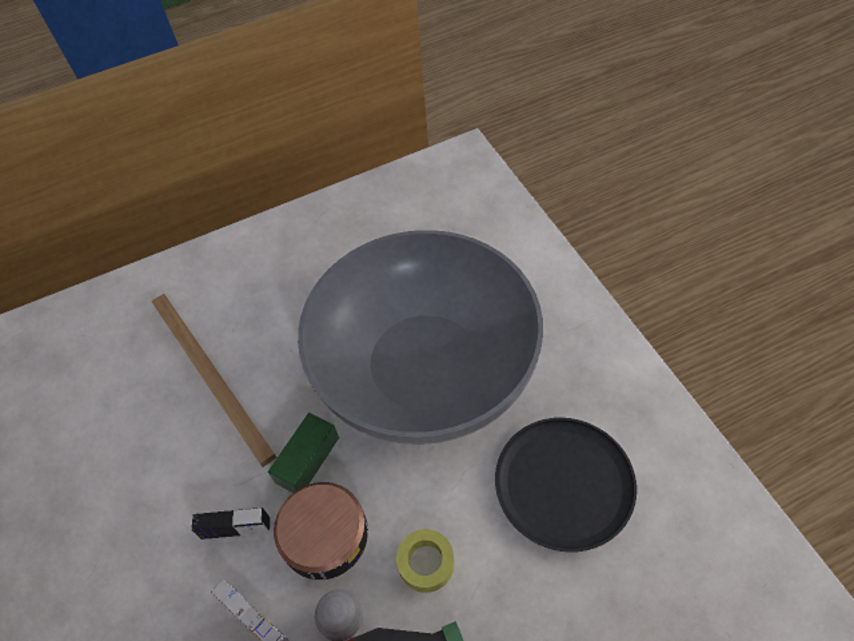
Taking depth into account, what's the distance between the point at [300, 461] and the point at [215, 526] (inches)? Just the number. 3.8
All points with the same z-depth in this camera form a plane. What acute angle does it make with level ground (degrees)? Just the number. 34
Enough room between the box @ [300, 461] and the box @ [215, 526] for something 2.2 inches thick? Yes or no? no
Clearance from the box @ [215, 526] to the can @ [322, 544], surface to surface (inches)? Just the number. 0.5
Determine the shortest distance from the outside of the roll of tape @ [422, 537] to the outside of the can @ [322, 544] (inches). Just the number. 1.3
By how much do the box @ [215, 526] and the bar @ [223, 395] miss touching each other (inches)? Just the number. 2.1
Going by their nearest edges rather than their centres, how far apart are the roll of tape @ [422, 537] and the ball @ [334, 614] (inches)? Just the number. 1.7
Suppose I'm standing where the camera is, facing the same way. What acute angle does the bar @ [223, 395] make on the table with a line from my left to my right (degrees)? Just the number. 53
